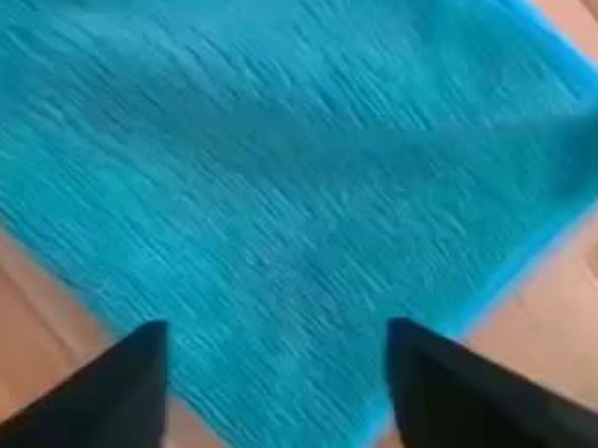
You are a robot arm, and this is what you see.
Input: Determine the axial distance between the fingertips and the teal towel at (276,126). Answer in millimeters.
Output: Around 77 millimeters.
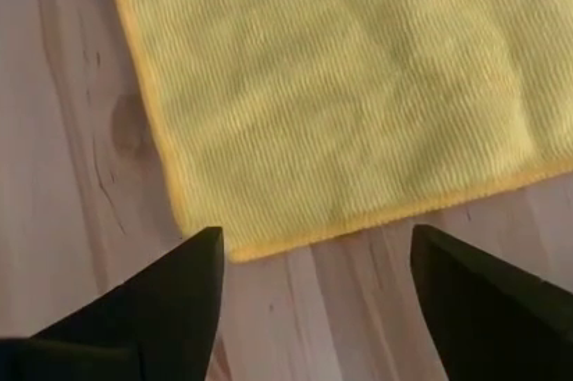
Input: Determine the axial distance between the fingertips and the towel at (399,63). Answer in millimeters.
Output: Around 97 millimeters.
